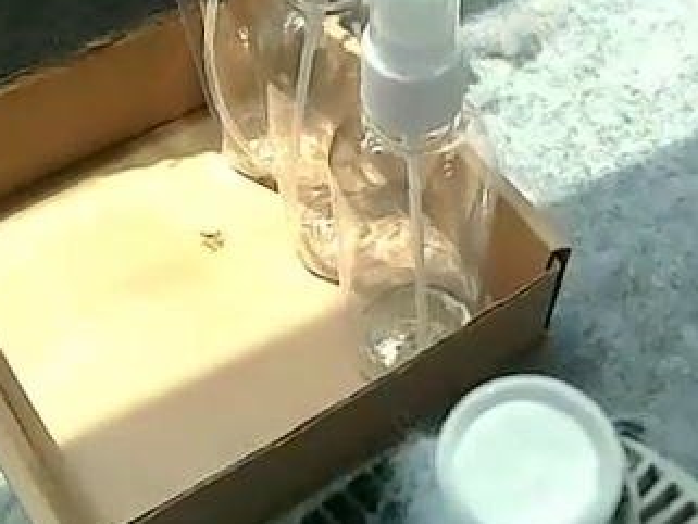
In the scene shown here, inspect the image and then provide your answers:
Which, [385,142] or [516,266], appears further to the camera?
[516,266]

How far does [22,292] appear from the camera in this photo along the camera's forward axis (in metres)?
0.321

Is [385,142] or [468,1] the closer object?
[385,142]

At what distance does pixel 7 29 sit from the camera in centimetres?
40.1

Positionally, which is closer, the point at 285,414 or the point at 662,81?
the point at 285,414

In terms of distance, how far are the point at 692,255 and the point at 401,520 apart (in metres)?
0.225

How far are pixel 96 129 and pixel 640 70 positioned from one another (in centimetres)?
19.8

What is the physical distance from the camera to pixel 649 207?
327 mm

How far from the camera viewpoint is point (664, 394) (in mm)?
284

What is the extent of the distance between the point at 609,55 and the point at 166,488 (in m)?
0.228

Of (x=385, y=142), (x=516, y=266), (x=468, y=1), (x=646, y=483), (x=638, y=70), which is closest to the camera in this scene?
(x=646, y=483)

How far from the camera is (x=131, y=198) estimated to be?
343 mm

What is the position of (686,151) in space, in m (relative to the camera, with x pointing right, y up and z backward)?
(0.120, 0.040, -0.342)

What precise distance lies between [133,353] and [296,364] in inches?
1.95

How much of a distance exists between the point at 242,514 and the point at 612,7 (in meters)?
0.250

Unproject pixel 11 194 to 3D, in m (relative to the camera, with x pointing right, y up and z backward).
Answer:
(-0.111, 0.022, -0.345)

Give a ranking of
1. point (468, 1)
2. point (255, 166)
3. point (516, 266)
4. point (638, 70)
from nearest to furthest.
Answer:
point (516, 266)
point (255, 166)
point (638, 70)
point (468, 1)

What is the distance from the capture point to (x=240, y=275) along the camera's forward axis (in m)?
0.321

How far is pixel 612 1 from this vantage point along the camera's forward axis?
0.393 meters

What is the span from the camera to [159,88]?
35.2cm

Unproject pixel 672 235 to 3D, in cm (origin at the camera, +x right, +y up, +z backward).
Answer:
(10.8, 0.9, -31.9)

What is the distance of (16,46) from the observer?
39.4 cm

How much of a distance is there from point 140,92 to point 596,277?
167 millimetres
